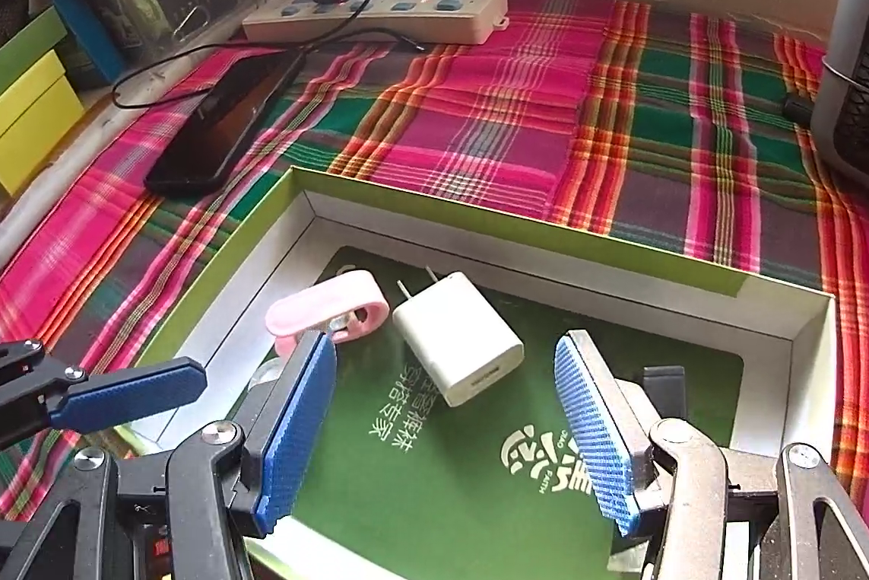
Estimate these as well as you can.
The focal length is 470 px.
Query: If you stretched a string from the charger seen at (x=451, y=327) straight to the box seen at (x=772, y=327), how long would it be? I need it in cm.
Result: 12.7
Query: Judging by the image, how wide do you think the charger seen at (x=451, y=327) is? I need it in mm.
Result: 32
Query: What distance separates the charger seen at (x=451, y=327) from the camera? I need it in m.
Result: 0.161
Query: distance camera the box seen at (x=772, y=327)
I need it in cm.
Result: 14.6
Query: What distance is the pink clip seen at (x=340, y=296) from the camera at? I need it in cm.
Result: 17.5
